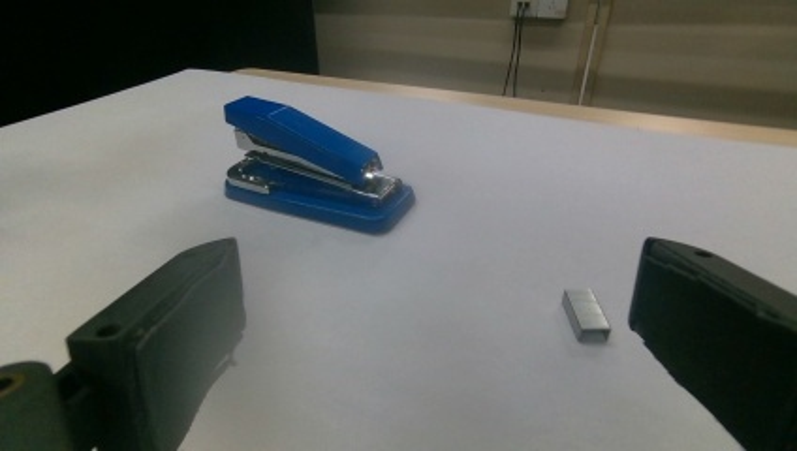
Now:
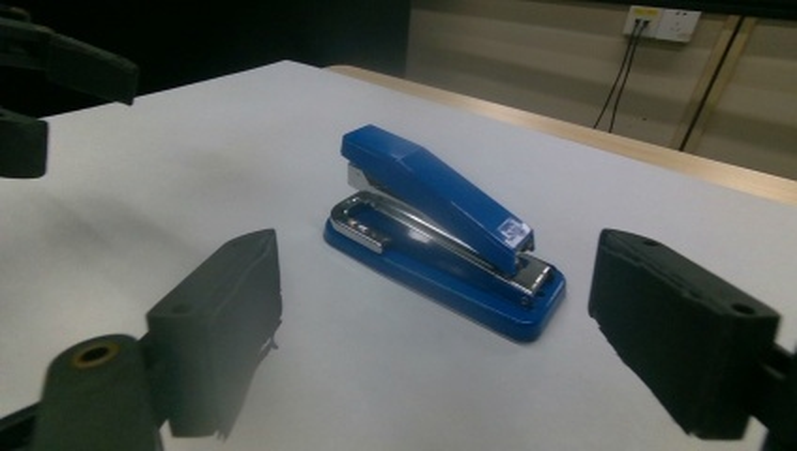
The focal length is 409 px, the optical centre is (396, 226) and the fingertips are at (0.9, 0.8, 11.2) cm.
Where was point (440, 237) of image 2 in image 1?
[311, 172]
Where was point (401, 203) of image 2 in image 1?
[279, 153]
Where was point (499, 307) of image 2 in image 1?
[356, 212]
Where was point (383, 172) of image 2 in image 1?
[259, 129]
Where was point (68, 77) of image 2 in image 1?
out of view
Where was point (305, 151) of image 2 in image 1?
[209, 137]
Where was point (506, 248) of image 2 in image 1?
[354, 166]
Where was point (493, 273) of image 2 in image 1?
[350, 188]
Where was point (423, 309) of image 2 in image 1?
[304, 227]
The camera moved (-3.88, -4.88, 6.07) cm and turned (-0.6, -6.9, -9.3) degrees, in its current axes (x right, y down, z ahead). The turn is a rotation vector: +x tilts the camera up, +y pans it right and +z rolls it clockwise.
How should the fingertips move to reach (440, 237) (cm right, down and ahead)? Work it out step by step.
Match in image 1: (311, 172)
Lens distortion: small
With the camera's turn undone = (311, 172) rotated by (0.6, 6.9, 9.3) degrees = (371, 160)
Parallax in y = 160 - 237 = -77 px
Pixels from centre = 160 - 226 = -66 px
Depth = (focal length · move down - pixels from centre · move ahead) / parallax = (409 · (-4.88) - (-66) · 6.07) / (-77) = (-1995.92 - (-400.62)) / (-77) = -1595.3 / (-77) = 20.7 cm
Right of the camera = (x - centre x) · depth / focal length = (440 - 396) · 20.7 / 409 = 2.2 cm
Down from the camera = (y - centre y) · depth / focal length = (237 - 226) · 20.7 / 409 = 0.6 cm
From the fingertips = (right, down, depth) - fingertips = (2.2, 0.6, 20.7) - (0.9, 0.8, 11.2) = (1.3, -0.2, 9.5) cm
Is that point where the fingertips would close? no
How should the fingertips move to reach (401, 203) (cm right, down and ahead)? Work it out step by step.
Match in image 1: (279, 153)
Lens distortion: small
With the camera's turn undone = (279, 153) rotated by (0.6, 6.9, 9.3) degrees = (344, 137)
Parallax in y = 137 - 203 = -66 px
Pixels from centre = 137 - 226 = -89 px
Depth = (focal length · move down - pixels from centre · move ahead) / parallax = (409 · (-4.88) - (-89) · 6.07) / (-66) = (-1995.92 - (-540.23)) / (-66) = -1455.69 / (-66) = 22.1 cm
Right of the camera = (x - centre x) · depth / focal length = (401 - 396) · 22.1 / 409 = 0.3 cm
Down from the camera = (y - centre y) · depth / focal length = (203 - 226) · 22.1 / 409 = -1.2 cm
From the fingertips = (right, down, depth) - fingertips = (0.3, -1.2, 22.1) - (0.9, 0.8, 11.2) = (-0.6, -2.0, 10.9) cm
Is that point where the fingertips would close? no
